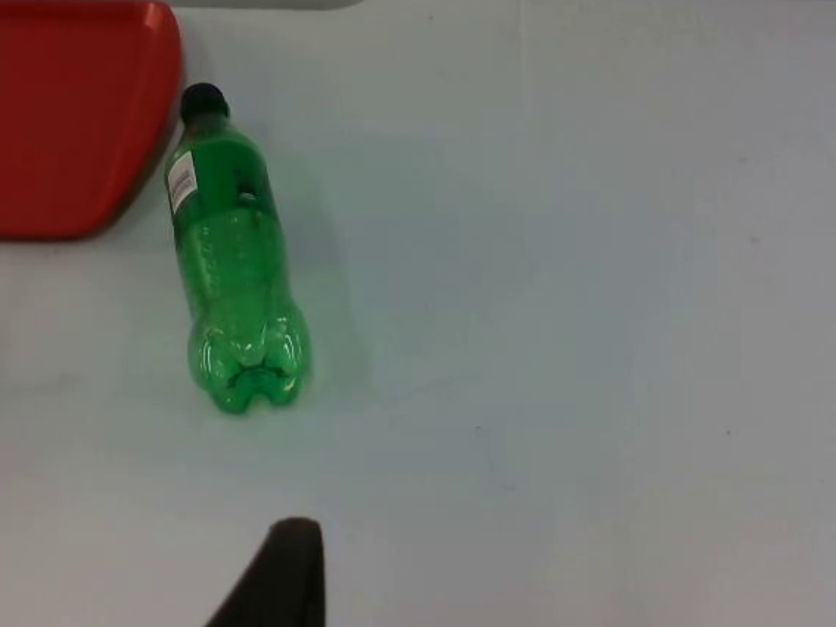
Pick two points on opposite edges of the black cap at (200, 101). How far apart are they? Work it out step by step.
Actual size ≈ 2.8 cm
Opposite edges: (180, 105), (223, 97)
Size in the image = √((223 - 180)² + (105 - 97)²) = 44 px
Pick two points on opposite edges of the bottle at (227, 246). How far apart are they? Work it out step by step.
Actual size ≈ 5.8 cm
Opposite edges: (178, 253), (283, 239)
Size in the image = √((283 - 178)² + (253 - 239)²) = 106 px
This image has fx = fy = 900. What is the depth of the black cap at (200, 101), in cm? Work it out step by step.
Distance = focal length · actual size / size in the image = 900 · 2.8 / 44 = 57.3 cm
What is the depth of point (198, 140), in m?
0.53
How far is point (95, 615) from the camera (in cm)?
40.6
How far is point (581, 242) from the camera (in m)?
0.55
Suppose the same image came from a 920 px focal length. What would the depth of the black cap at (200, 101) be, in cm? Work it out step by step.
Distance = focal length · actual size / size in the image = 920 · 2.8 / 44 = 58.5 cm
